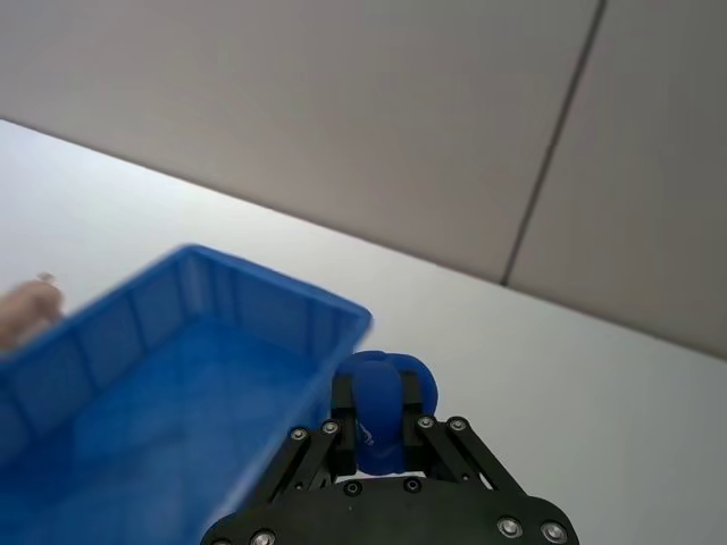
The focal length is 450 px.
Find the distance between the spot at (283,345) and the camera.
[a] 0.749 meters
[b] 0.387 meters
b
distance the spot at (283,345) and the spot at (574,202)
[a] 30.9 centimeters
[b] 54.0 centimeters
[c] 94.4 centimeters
a
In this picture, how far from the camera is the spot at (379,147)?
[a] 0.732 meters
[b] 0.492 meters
b
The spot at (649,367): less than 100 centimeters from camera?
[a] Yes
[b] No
a
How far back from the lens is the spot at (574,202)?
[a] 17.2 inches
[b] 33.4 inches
a
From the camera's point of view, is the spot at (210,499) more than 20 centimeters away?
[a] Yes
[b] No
a
